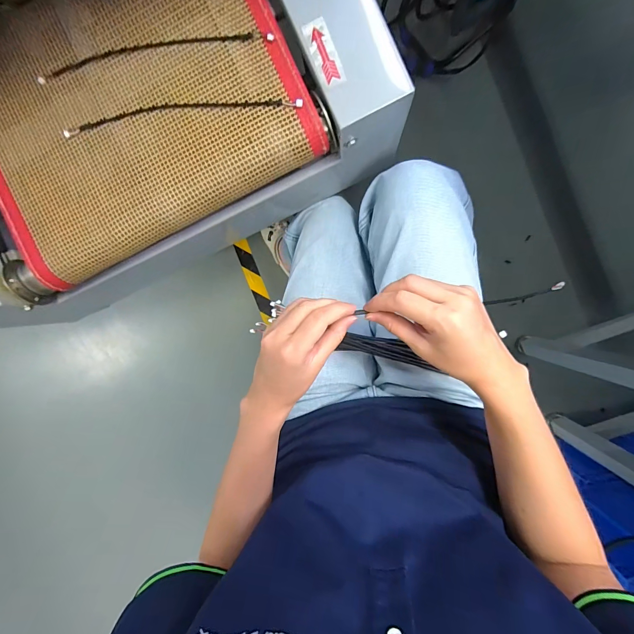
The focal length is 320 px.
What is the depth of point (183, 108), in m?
0.360
